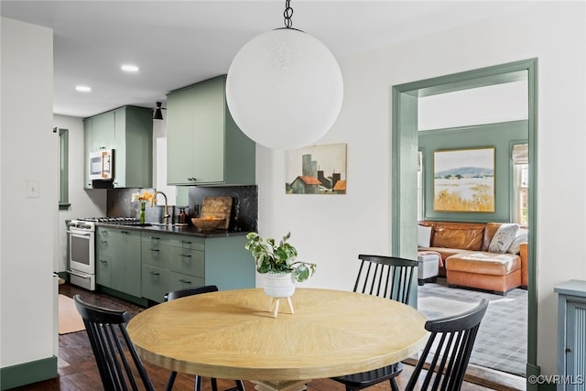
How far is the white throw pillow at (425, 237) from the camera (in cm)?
702.7
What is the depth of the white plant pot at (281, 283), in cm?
186.5
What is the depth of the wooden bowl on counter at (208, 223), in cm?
451.2
